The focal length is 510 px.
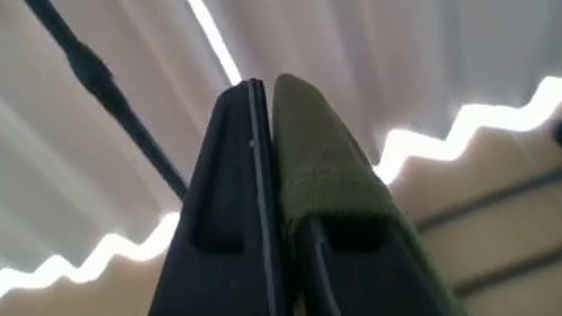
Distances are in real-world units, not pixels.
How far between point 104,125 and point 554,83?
97.9 cm

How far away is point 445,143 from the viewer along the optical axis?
124.9 centimetres

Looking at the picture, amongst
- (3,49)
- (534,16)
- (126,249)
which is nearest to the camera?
(3,49)

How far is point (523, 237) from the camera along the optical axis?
1099mm

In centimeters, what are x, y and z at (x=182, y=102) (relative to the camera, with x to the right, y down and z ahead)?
(-20.3, -11.2, 100.7)

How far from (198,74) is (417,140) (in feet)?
1.885

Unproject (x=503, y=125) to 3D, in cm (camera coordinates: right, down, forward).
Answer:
(50.9, -7.7, 123.4)

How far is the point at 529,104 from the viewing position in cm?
120.4

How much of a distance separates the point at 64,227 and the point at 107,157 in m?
0.277

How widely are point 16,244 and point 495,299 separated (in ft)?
3.552

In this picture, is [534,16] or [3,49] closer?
[3,49]

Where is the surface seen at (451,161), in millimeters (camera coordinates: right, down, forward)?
(387, 7, 1225)

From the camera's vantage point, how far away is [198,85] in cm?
94.5

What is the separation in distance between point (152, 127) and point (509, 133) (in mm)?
812

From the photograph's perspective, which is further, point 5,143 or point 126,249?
point 126,249

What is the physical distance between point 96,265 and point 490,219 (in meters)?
0.965

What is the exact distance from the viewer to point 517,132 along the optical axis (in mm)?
1222

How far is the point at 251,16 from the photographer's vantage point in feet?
2.846

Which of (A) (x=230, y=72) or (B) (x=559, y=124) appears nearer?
(A) (x=230, y=72)

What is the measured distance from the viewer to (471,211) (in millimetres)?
1151

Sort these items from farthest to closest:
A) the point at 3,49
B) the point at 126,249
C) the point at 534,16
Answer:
the point at 126,249 > the point at 534,16 > the point at 3,49

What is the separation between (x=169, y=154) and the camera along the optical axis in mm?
1074

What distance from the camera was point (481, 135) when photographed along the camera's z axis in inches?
48.80
